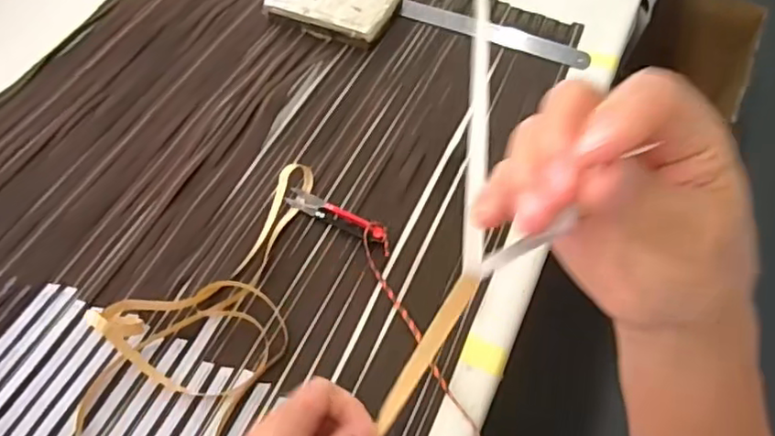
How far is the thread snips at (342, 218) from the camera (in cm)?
59.7
